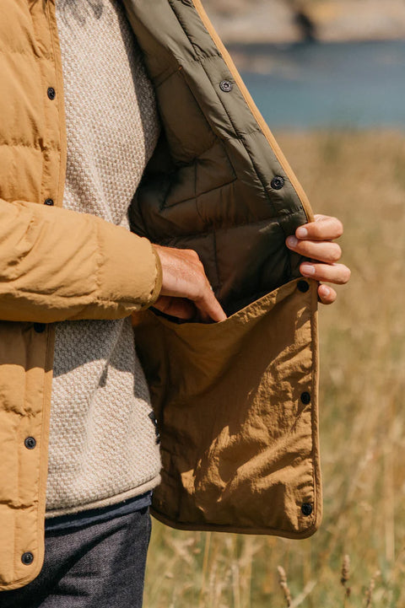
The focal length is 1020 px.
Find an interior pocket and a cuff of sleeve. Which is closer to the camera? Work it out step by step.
Interior pocket: pixel (238, 416), depth: about 148.1 cm
Cuff of sleeve: pixel (127, 269), depth: about 125.6 cm
Comparison: 125.6 < 148.1
Answer: cuff of sleeve
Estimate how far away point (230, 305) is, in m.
1.497
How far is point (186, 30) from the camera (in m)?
1.377
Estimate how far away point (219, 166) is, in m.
1.423
